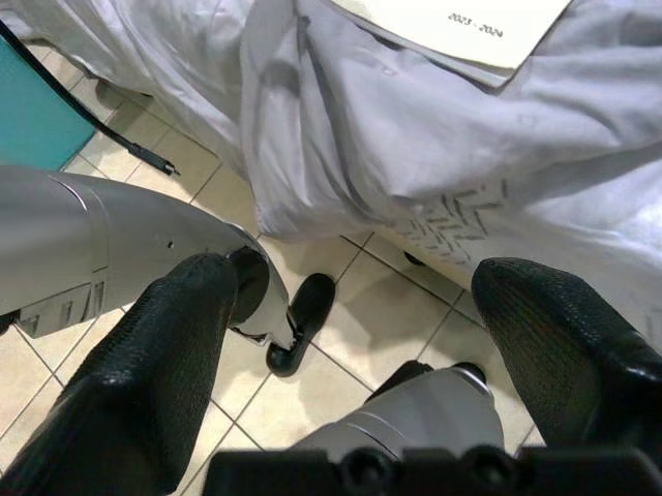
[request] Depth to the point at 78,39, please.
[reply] 24.4 inches
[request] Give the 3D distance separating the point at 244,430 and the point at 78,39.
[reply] 27.4 inches
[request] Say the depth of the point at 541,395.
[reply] 3.0 inches
